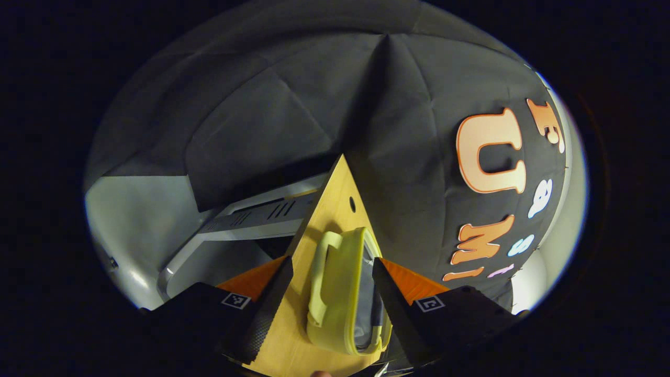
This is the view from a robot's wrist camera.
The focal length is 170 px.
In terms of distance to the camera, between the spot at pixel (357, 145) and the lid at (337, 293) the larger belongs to the spot at pixel (357, 145).
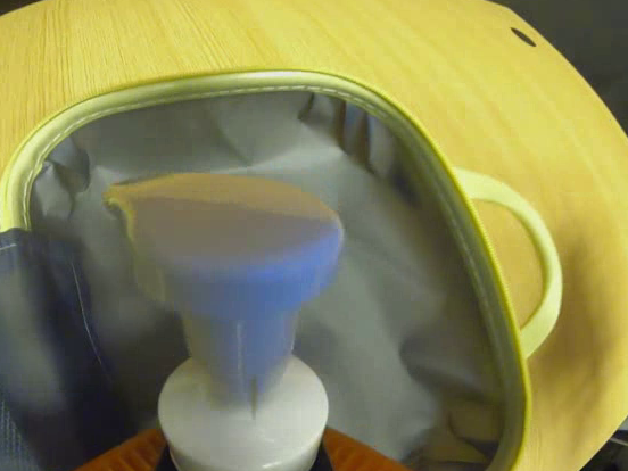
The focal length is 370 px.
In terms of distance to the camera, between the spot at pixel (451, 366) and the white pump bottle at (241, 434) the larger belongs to the spot at pixel (451, 366).
